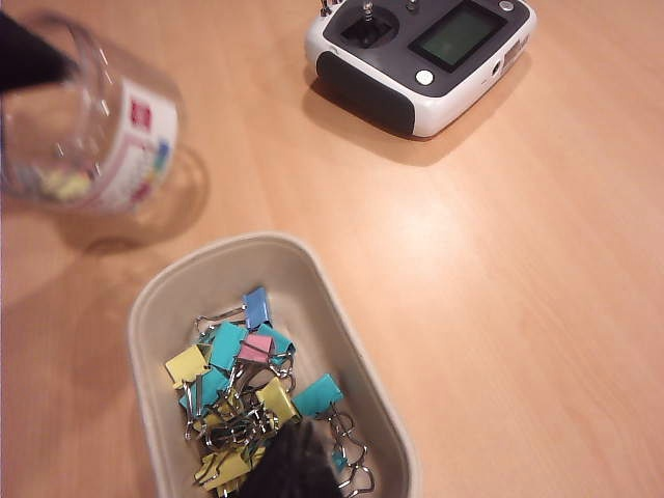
Euclidean distance the beige tray at x=209, y=280 to the stray yellow clip at x=190, y=363 (m): 0.054
the stray yellow clip at x=190, y=363 est. width (m): 0.015
